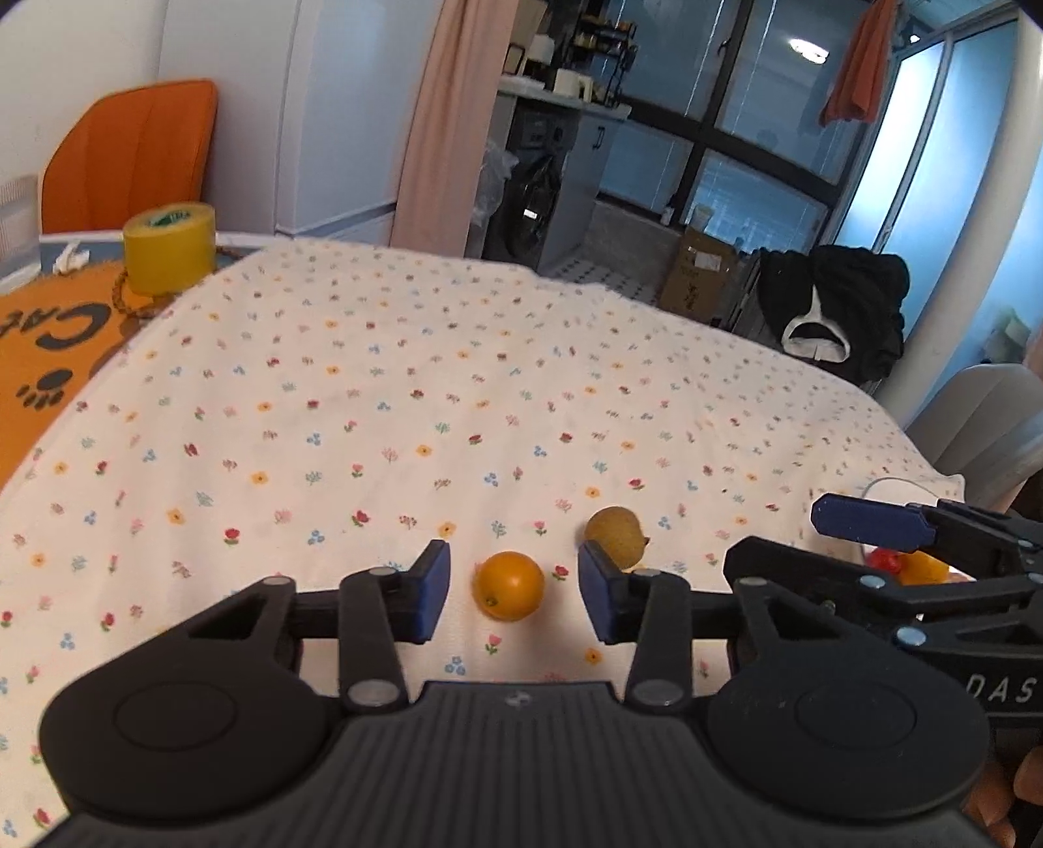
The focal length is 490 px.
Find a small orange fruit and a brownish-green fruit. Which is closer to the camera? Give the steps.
Small orange fruit: at (508, 581), depth ≈ 16.7 cm
Brownish-green fruit: at (613, 528), depth ≈ 19.6 cm
Compare the depths: 16.7 < 19.6
Closer to the camera: small orange fruit
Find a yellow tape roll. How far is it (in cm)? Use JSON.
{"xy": [168, 242], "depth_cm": 26.7}
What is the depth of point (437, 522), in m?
0.20
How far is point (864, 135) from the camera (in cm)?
163.9
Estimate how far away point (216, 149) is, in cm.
67.6
